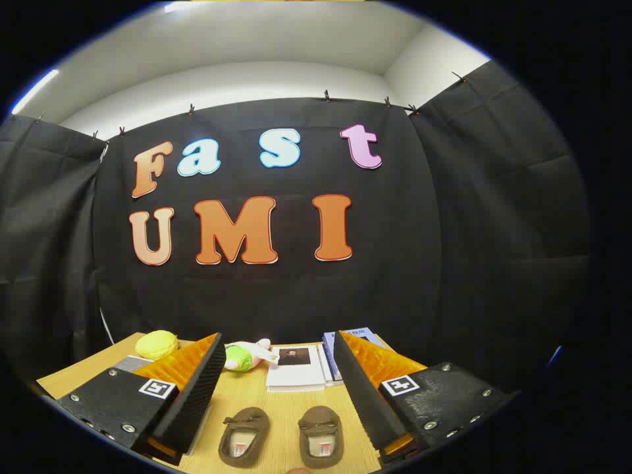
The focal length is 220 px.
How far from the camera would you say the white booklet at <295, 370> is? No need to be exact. 50 centimeters.
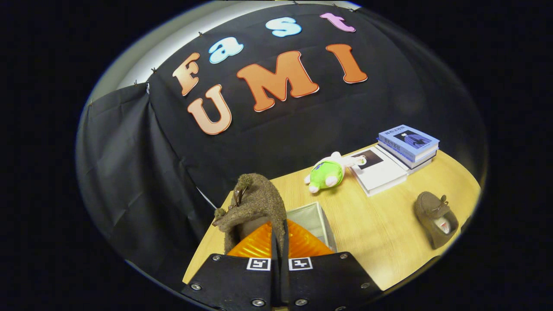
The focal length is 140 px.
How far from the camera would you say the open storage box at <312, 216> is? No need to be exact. 25 centimeters.
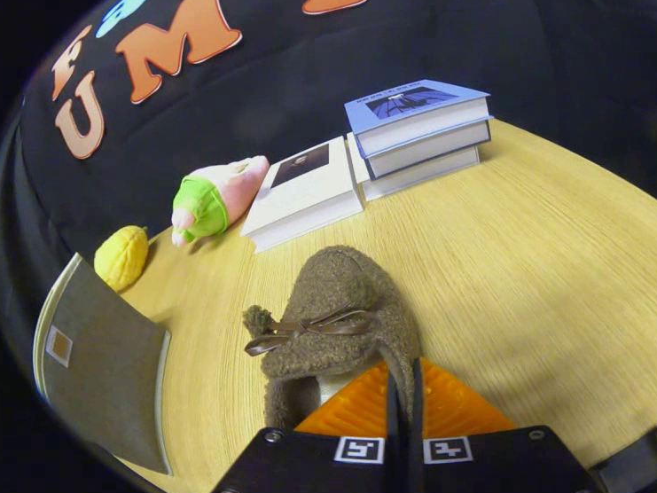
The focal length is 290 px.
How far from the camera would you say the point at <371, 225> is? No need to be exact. 33 centimeters.
